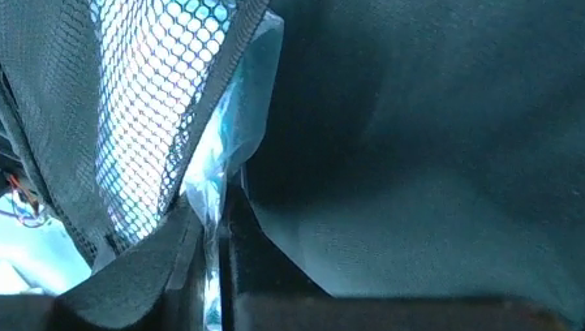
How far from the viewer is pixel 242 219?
0.371 ft

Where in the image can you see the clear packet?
[245, 98]

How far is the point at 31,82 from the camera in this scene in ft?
0.659

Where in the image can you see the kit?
(540,46)

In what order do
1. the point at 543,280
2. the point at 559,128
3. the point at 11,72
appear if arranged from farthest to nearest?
1. the point at 11,72
2. the point at 543,280
3. the point at 559,128

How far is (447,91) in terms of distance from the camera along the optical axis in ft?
0.471

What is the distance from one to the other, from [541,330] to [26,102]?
217 millimetres

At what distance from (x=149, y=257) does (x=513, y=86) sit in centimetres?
9.5

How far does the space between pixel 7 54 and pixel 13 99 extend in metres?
0.027

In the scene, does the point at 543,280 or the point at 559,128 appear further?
the point at 543,280

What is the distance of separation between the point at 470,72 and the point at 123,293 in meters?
0.099

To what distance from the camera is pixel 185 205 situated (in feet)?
0.405

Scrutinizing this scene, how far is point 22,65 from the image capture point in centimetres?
19.6

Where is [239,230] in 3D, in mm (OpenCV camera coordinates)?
(-10, 12, 107)

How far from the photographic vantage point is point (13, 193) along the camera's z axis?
59.8cm

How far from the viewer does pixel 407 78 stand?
14.5cm

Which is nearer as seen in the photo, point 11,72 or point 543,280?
point 543,280

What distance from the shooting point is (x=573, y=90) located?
0.134m

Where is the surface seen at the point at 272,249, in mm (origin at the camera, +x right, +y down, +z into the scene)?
(-4, 14, 98)
